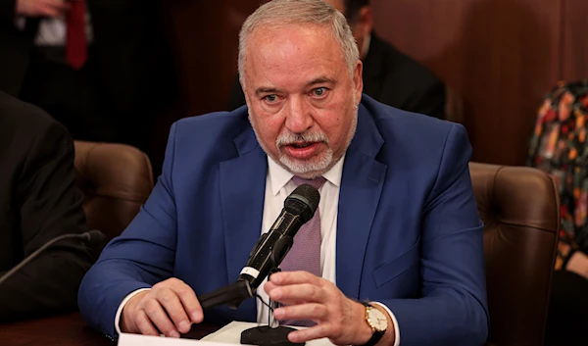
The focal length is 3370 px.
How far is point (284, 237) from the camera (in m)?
4.090
